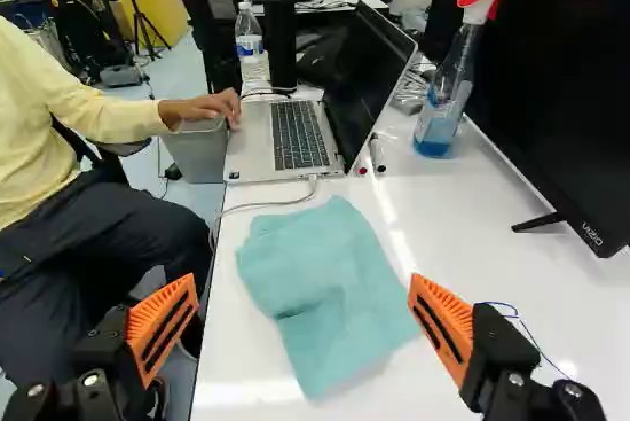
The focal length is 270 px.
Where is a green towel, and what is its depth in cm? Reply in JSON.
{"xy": [314, 267], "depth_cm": 34.6}
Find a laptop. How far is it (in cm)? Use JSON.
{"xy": [285, 138], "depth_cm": 57.9}
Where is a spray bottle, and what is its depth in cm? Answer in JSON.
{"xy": [451, 86], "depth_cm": 46.5}
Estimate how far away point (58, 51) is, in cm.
267.3
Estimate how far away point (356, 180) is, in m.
0.50
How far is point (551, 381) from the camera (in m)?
0.28
